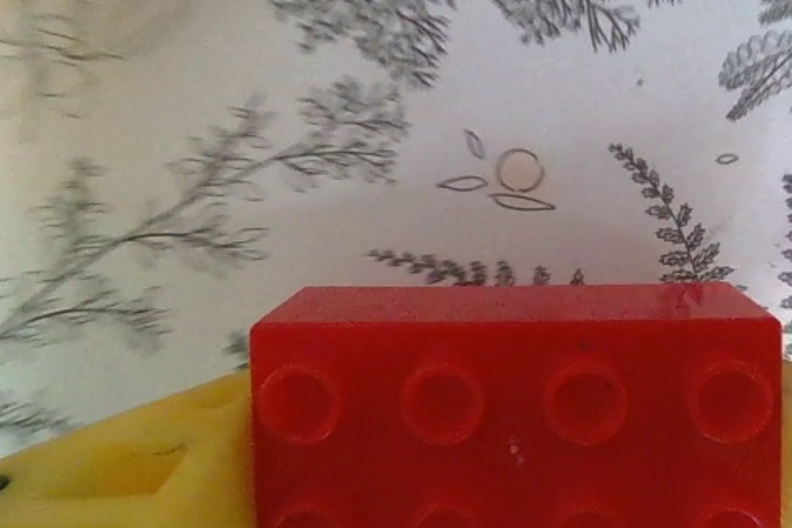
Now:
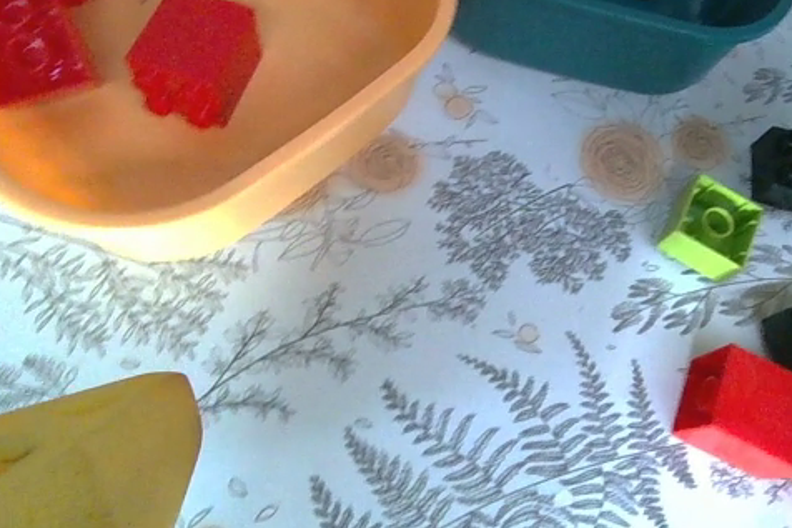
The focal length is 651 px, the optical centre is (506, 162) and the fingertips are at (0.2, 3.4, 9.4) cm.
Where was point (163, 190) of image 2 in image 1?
out of view
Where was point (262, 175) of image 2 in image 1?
out of view
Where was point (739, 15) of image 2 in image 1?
out of view
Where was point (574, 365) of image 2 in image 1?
[643, 219]
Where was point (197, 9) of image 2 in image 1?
out of view
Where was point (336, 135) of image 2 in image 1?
out of view
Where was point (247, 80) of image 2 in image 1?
out of view
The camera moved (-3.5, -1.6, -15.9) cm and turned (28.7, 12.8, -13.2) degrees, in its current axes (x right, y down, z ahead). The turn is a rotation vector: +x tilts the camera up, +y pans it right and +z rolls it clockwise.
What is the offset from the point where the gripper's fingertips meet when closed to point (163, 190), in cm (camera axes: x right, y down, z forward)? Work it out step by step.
In image 1: out of view, so can't triangulate
Estimated depth ≈ 24.0 cm
Right of the camera ≈ -12.8 cm
Down from the camera ≈ 1.0 cm
Offset = (right, down, depth) − fingertips = (-12.8, 1.0, 24.0) − (0.2, 3.4, 9.4) = (-13.0, -2.4, 14.6) cm
Between the fingers? no
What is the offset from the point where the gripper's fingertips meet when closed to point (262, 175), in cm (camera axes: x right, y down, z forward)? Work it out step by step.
In image 1: out of view, so can't triangulate
Estimated depth ≈ 18.6 cm
Right of the camera = (x − centre x) × depth ÷ focal length = (262 − 506) × 18.6 ÷ 651 = -7.0 cm
Down from the camera = (y − centre y) × depth ÷ focal length = (175 − 162) × 18.6 ÷ 651 = 0.4 cm
Offset = (right, down, depth) − fingertips = (-7.0, 0.4, 18.6) − (0.2, 3.4, 9.4) = (-7.2, -3.0, 9.2) cm
Between the fingers? no
